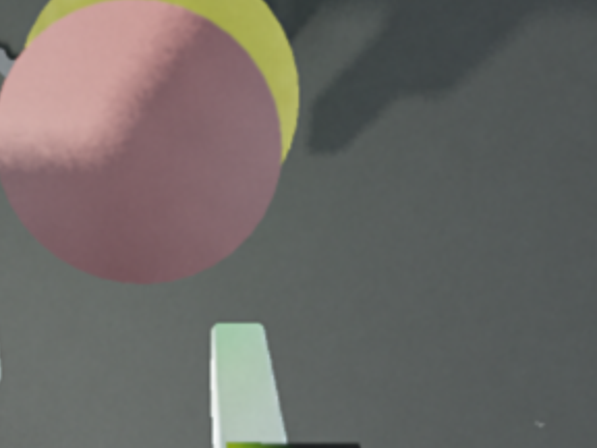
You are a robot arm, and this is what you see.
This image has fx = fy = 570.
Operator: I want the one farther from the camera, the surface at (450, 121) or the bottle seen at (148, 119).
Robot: The surface at (450, 121) sits farther back.
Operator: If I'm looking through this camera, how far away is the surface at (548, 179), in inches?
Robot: Approximately 8.6 inches.
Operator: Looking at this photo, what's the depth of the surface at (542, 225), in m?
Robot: I'd estimate 0.223 metres.
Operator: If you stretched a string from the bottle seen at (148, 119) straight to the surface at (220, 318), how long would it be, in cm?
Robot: Estimated: 16.3 centimetres.
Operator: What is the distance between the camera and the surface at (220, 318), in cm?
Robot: Around 21.2 centimetres.
